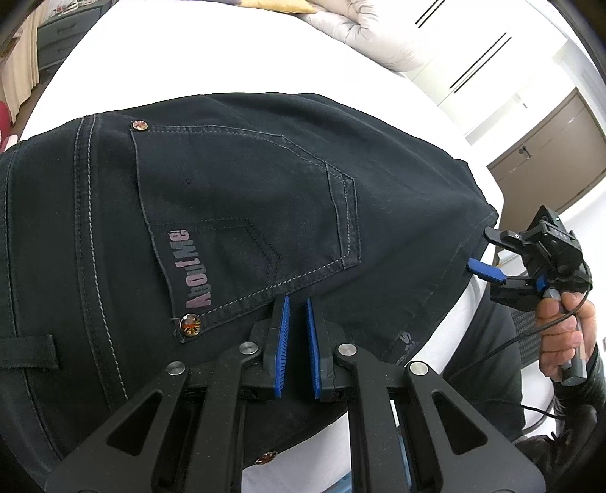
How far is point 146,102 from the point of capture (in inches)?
6.51

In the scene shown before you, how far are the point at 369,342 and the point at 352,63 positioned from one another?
0.79 meters

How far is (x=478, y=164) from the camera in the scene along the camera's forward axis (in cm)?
79.2

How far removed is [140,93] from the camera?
0.17m

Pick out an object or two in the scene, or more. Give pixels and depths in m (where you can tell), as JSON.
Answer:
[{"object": "white bed", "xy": [197, 65], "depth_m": 0.226}, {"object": "back pocket", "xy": [246, 212]}]

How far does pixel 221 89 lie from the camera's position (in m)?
0.22

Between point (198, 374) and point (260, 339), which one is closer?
point (198, 374)

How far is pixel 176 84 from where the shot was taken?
0.633ft

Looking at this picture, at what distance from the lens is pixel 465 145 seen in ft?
2.74

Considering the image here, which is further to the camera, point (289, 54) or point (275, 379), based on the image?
point (289, 54)

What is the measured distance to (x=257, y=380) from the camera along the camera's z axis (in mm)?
69

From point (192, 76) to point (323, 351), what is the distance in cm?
31.4

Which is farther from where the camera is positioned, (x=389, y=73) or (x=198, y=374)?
(x=389, y=73)

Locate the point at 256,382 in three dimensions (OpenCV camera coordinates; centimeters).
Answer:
(-1.3, 4.6, 6.8)

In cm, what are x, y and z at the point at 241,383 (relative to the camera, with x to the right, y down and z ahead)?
(-1.8, 4.6, 6.6)

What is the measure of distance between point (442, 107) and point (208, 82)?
2264mm

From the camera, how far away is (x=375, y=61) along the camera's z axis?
2.798ft

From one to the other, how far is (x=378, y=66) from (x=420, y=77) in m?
1.37
